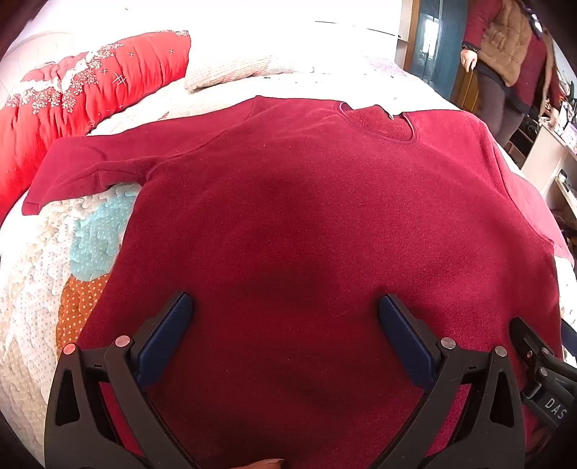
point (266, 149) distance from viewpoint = 161 millimetres.
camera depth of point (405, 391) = 69 millimetres.
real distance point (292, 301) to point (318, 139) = 138 millimetres.
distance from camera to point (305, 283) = 98 millimetres.
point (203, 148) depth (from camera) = 165 millimetres.
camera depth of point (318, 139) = 173 millimetres.
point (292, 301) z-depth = 94 millimetres.
